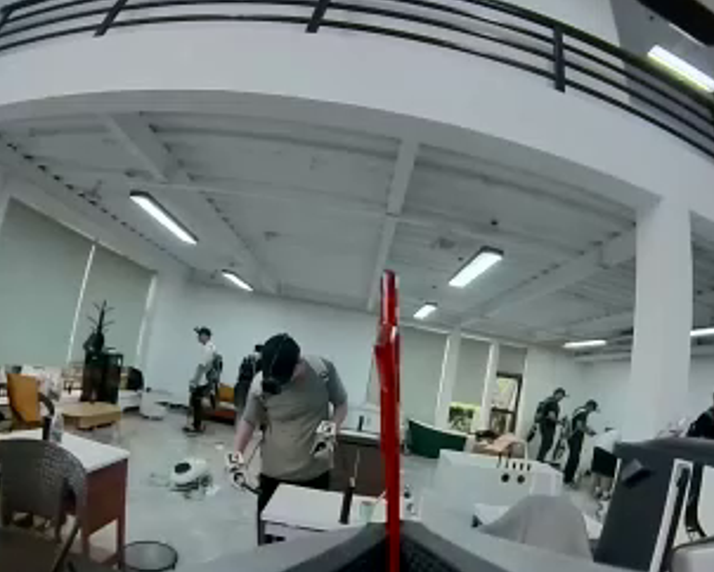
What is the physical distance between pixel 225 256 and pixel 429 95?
14.272ft

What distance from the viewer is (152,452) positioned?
3.702 metres

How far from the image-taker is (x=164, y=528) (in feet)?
7.080

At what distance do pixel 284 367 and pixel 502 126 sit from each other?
1.607 metres

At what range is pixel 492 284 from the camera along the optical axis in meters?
4.606

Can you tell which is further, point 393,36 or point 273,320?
point 273,320

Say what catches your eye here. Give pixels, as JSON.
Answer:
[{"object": "star stick", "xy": [386, 462]}]

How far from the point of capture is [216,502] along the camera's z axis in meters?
2.848

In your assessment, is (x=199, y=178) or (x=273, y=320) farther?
(x=273, y=320)

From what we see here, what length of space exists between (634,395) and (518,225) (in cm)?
185.0

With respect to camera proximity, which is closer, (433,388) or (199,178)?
(199,178)

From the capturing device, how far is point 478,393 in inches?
179.33

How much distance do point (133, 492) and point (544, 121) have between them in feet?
13.413

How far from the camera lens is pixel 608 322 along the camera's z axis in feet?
13.411

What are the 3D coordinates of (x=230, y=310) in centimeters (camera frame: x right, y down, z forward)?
(-197.5, 35.5, 547.1)

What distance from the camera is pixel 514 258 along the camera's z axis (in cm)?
366.6

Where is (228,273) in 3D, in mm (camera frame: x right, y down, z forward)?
(-1947, -224, 5350)

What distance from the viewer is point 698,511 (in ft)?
2.140
